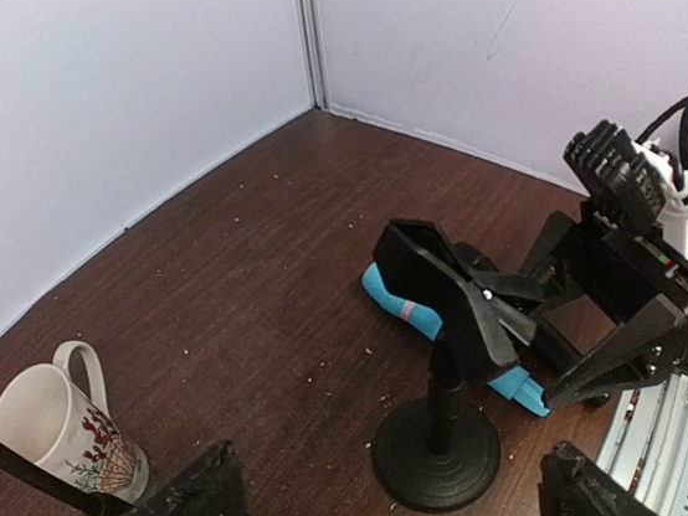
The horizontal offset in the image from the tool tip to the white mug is 30.0 cm left.
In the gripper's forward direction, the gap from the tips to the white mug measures 11.0 cm.
